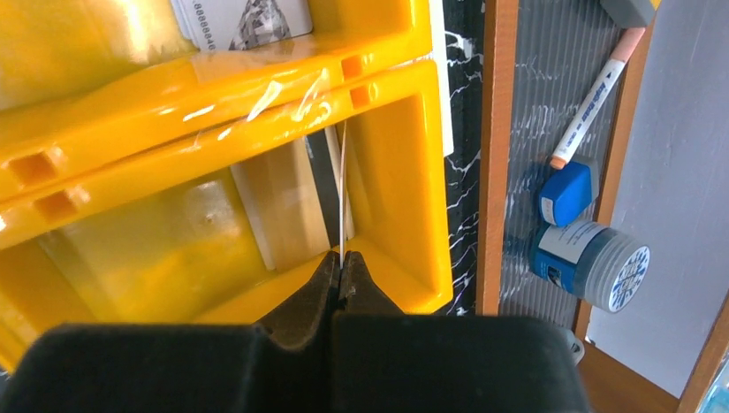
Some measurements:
Prompt: please estimate depth for the orange tray @ (424, 156)
Tell me briefly.
Response: Somewhere near 15.2 cm.

Prompt: Compared to the thin card @ (343, 191), how much farther from the lens is point (618, 218)? Tell me briefly.
Response: Looks like 19.3 cm.

Prompt: Is it more than 5.4 cm from the camera to point (254, 154)?
Response: yes

Prompt: Estimate the real-world distance between point (664, 245) and the orange tray @ (424, 156). Tell me briefly.
Response: About 40.5 cm apart.

Prompt: Looking at this photo, what's the depth of point (103, 235)? Tell me briefly.
Response: About 16.7 cm.

Prompt: Point (596, 70) — depth? Tell me briefly.
Response: Somewhere near 30.2 cm.

Prompt: Compute the depth of point (664, 245) in camera coordinates. Tell me briefly.
Response: 41.4 cm.

Prompt: How much distance separates the camera from point (407, 361)? Tell me briefly.
Response: 3.1 cm or so.

